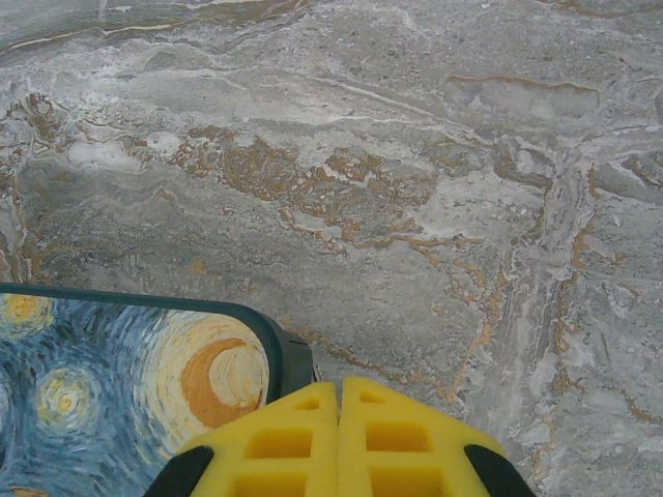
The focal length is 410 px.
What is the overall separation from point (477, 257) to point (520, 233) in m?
0.022

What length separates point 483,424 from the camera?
154mm

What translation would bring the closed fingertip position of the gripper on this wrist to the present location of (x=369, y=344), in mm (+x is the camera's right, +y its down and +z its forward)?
(14, 3, 71)

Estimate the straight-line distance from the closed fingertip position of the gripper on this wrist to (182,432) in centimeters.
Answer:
4.4

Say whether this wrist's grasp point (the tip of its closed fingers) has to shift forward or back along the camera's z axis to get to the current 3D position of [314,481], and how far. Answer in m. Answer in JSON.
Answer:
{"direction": "back", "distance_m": 0.038}

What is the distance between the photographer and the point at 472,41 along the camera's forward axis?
0.645 feet

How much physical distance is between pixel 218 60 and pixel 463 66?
0.122m

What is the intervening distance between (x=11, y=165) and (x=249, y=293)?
13.9 centimetres

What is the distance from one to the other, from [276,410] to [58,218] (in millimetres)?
169

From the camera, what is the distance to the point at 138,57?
0.685ft

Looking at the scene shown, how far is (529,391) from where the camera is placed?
0.155 meters

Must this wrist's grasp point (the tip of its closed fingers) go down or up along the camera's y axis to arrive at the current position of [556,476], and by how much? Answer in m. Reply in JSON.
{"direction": "down", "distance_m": 0.049}

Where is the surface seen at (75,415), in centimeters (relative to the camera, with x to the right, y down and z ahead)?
(-7.1, 4.6, 11.0)

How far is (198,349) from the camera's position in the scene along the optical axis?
0.108m

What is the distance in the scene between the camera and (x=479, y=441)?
0.065 meters

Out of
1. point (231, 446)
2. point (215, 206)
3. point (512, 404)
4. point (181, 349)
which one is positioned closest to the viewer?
point (231, 446)

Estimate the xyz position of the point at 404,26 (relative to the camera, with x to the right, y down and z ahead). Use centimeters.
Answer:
(3.6, -11.2, 20.2)

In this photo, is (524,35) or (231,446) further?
(524,35)

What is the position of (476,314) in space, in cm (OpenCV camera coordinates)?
(5.8, 2.7, 16.4)

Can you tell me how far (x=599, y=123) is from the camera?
181mm

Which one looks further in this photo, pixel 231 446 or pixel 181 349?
pixel 181 349

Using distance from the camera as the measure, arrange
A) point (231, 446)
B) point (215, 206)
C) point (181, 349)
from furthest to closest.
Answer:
point (215, 206) → point (181, 349) → point (231, 446)

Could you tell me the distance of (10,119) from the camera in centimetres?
20.5

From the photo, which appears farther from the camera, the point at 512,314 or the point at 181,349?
the point at 512,314

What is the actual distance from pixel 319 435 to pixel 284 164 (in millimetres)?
140

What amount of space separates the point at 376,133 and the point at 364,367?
10.5 centimetres

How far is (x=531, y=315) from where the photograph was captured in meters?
0.162
